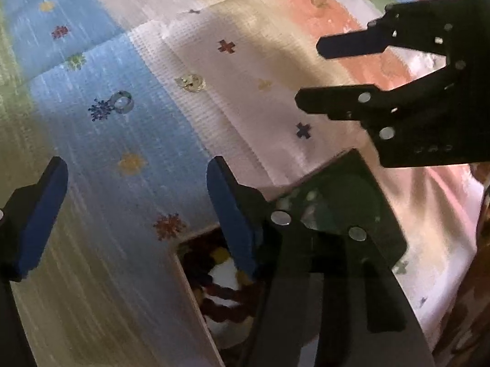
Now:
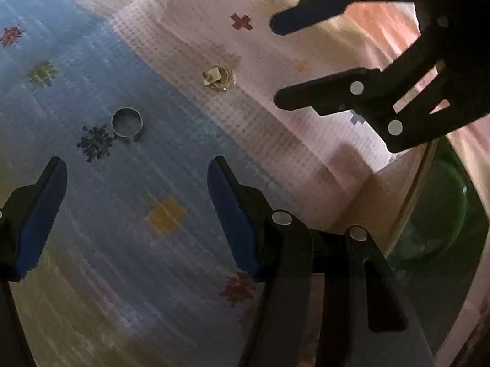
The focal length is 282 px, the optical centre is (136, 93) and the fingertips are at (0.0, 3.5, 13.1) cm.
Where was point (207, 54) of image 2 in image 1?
[190, 66]
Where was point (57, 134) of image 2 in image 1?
[77, 101]
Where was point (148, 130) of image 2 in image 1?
[135, 109]
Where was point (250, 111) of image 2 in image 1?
[209, 109]
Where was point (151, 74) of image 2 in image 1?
[148, 73]
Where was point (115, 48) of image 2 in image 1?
[128, 52]
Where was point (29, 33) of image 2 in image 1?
[73, 32]
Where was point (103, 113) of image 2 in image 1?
[110, 92]
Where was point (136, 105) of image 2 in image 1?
[132, 91]
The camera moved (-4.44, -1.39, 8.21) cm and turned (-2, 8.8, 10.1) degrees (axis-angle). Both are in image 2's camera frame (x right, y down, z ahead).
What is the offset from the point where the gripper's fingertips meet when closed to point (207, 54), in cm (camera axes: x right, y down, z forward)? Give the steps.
Match in image 1: (190, 66)
Lens distortion: small
Corrected for the turn = (190, 66) rotated by (2, -8.8, -10.1) degrees = (140, 51)
Disparity in x = 140 - 207 = -67 px
Pixels from centre = 140 - 136 = 4 px
Depth = (focal length × move right - pixels from centre × move ahead) / disparity = (282 × (-4.44) - 4 × 8.21) / (-67) = (-1252.08 - 32.84) / (-67) = -1284.92 / (-67) = 19.2 cm
Right of the camera = (x - centre x) × depth / focal length = (207 - 136) × 19.2 / 282 = 4.8 cm
Down from the camera = (y - centre y) × depth / focal length = (54 - 93) × 19.2 / 282 = -2.7 cm
Offset = (right, down, depth) - fingertips = (4.8, -2.7, 19.2) - (0.0, 3.5, 13.1) = (4.8, -6.2, 6.1) cm
Would closing now pinch that exact spot? no
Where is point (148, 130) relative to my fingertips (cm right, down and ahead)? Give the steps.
Match in image 1: (135, 109)
Lens distortion: small
Corrected for the turn = (135, 109) rotated by (2, -8.8, -10.1) degrees = (94, 103)
Disparity in x = 94 - 148 = -54 px
Pixels from centre = 94 - 136 = -42 px
Depth = (focal length × move right - pixels from centre × move ahead) / disparity = (282 × (-4.44) - (-42) × 8.21) / (-54) = (-1252.08 - (-344.82)) / (-54) = -907.26 / (-54) = 16.8 cm
Right of the camera = (x - centre x) × depth / focal length = (148 - 136) × 16.8 / 282 = 0.7 cm
Down from the camera = (y - centre y) × depth / focal length = (130 - 93) × 16.8 / 282 = 2.2 cm
Offset = (right, down, depth) - fingertips = (0.7, 2.2, 16.8) - (0.0, 3.5, 13.1) = (0.7, -1.3, 3.7) cm
Would closing now pinch that exact spot? no
